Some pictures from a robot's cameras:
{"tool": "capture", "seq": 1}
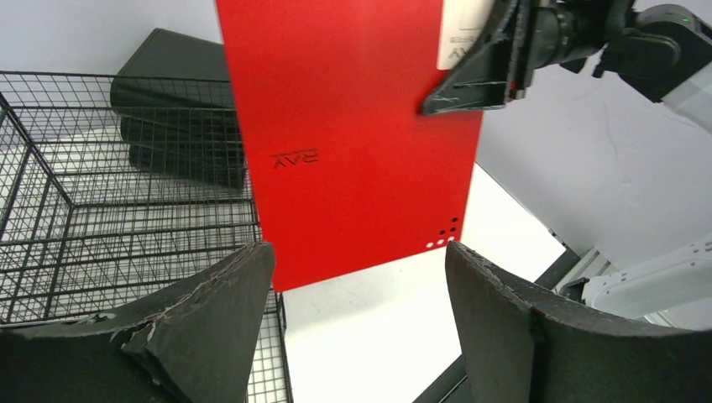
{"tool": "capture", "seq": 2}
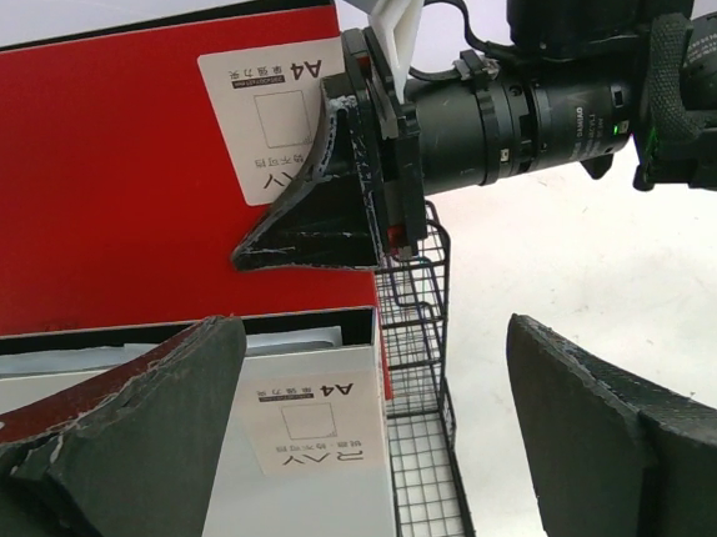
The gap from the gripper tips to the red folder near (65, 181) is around 183 mm.
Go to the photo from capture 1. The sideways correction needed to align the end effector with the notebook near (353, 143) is 13 mm to the left.
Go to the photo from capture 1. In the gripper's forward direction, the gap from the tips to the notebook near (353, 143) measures 169 mm.
